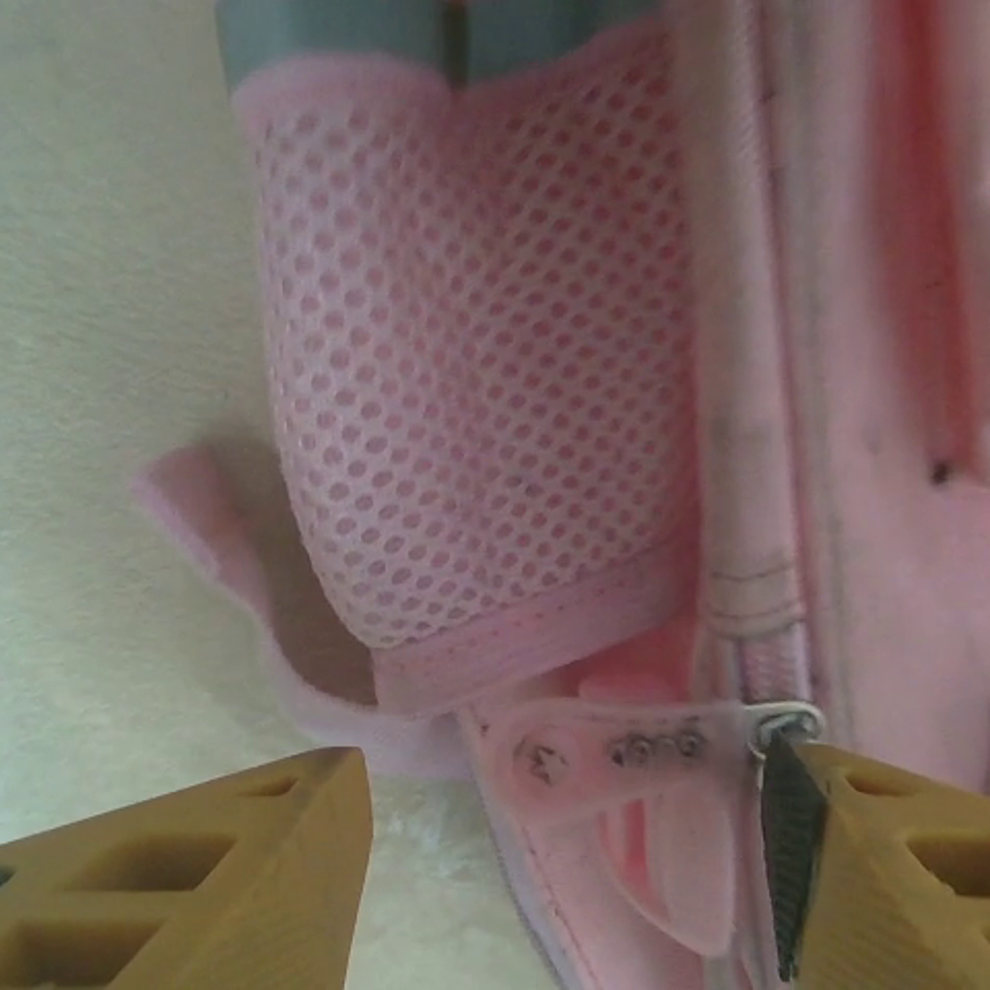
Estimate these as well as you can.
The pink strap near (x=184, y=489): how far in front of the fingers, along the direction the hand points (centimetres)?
3.7 centimetres.
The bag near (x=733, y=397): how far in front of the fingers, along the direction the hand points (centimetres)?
2.0 centimetres.
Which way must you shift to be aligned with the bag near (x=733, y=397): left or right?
Right.
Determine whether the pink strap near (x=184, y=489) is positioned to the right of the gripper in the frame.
No.
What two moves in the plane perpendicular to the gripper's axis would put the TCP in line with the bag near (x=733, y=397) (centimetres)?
Right: 1.8 centimetres, then up: 4.0 centimetres.
